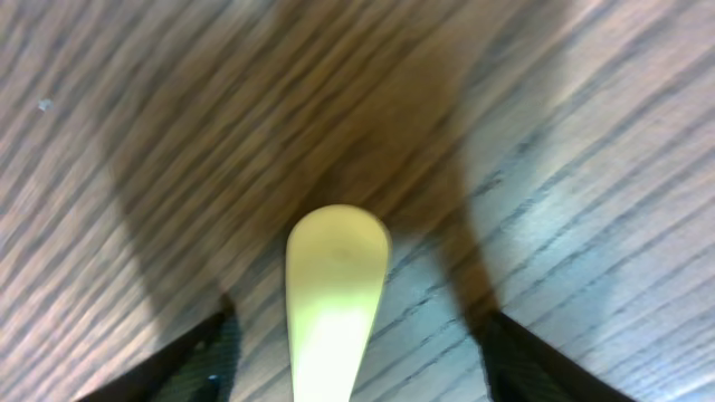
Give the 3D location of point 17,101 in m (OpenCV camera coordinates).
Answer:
(-0.067, -0.020, 0.072)

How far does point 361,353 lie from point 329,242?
0.116ft

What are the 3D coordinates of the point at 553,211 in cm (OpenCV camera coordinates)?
(4.5, 0.3, 8.1)

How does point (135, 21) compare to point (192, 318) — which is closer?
point (135, 21)

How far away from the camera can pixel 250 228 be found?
0.084m

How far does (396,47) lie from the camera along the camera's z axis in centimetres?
6.7

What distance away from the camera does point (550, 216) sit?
0.082 metres

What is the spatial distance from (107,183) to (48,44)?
0.028 metres

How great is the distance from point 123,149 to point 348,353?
2.77 inches

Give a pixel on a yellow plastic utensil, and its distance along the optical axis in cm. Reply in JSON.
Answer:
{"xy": [336, 292], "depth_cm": 8.3}

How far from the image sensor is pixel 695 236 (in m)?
0.084

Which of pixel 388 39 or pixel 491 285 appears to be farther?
pixel 491 285

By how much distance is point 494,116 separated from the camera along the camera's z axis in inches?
2.86

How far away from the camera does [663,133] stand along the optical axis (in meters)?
0.074

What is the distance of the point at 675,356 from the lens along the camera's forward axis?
0.328 feet

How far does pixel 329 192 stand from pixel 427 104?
0.028 m

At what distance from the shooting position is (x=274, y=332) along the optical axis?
97mm
